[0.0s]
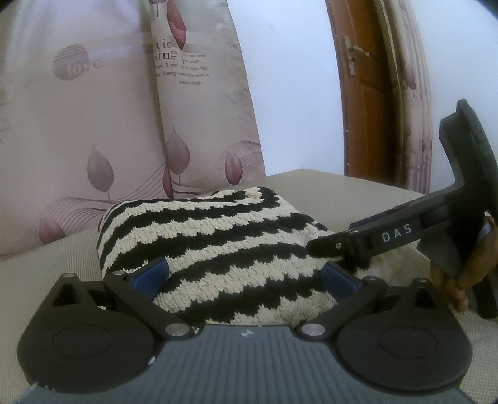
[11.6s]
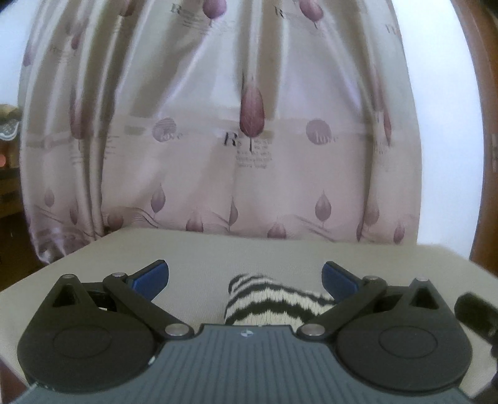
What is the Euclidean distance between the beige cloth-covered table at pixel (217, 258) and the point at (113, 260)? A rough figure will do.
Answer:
25 centimeters
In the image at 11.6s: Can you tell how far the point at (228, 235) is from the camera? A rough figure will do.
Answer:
66 centimeters
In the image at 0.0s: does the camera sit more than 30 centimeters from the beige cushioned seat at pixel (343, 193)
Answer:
Yes
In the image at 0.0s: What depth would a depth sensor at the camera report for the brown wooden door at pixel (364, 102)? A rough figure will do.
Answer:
80 centimeters
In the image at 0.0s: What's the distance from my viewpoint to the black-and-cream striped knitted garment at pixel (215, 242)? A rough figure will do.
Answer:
18 centimeters
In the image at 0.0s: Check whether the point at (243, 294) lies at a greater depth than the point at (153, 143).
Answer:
No
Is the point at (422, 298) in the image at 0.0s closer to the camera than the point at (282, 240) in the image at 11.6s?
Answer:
Yes
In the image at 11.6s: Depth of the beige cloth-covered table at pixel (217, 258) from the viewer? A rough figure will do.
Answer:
52 centimeters
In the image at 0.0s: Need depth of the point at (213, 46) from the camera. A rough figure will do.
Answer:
41 centimeters
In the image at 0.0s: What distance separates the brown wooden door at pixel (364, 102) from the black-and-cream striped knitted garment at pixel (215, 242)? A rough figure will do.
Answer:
94 centimeters
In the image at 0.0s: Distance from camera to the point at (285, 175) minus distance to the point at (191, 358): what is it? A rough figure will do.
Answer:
55 centimeters
